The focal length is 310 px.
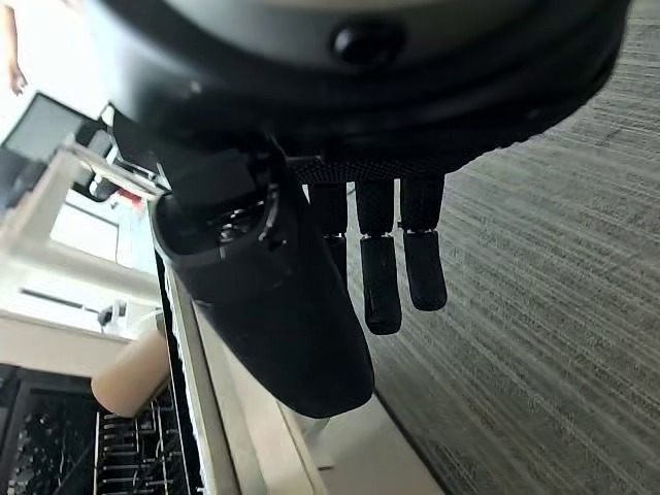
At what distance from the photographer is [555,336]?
1.919 ft

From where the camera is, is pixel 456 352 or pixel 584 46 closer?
pixel 584 46

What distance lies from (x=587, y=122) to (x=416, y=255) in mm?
844

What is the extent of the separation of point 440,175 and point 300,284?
97 millimetres

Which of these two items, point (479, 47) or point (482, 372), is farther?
point (482, 372)

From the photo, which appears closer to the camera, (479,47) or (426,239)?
(479,47)

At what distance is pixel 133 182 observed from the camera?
1174 mm

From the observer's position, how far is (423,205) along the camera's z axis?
0.454ft

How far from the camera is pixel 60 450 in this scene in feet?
1.330

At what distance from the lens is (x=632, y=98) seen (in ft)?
2.185

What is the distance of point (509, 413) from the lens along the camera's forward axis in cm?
58.1

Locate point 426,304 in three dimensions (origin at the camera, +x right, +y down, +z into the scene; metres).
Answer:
(0.045, 0.022, 0.145)

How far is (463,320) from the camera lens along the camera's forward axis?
699mm

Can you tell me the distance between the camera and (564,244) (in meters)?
0.637

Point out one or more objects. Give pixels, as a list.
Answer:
- cup [129,375]

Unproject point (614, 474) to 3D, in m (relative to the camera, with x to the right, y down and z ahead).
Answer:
(0.438, 0.332, 0.467)

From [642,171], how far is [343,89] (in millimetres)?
841

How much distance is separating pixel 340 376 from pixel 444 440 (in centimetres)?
68.6
